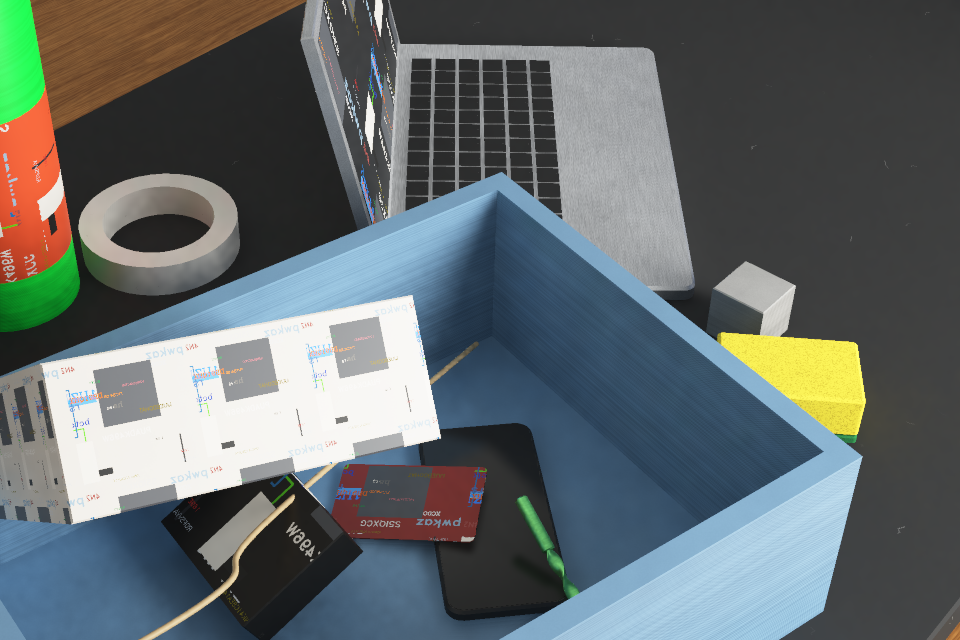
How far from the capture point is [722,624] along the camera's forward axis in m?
0.803

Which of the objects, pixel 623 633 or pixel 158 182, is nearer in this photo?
pixel 623 633

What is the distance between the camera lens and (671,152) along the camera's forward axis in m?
1.193

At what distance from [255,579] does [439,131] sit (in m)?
0.469

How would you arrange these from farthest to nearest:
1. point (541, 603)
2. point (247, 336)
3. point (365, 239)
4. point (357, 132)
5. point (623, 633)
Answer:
point (357, 132)
point (365, 239)
point (541, 603)
point (623, 633)
point (247, 336)

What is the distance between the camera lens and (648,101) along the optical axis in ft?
4.078

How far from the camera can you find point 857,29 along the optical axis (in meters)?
1.361

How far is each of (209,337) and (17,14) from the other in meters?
0.346

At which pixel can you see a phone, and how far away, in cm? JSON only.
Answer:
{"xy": [502, 534], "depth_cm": 89.5}

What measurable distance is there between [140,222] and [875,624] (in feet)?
1.889

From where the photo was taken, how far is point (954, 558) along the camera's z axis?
90.5 cm

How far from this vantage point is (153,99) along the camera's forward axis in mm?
1250

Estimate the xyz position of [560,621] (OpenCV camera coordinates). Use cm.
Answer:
(3.6, 13.5, 71.1)

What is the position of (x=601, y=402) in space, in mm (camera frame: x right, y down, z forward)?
(73, 50, 956)

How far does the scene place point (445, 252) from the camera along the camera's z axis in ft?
3.166

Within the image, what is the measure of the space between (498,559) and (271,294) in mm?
195

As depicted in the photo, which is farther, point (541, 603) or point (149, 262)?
point (149, 262)

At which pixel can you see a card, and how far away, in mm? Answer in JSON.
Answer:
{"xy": [410, 502], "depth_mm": 910}

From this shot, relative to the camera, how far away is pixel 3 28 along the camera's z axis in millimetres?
910
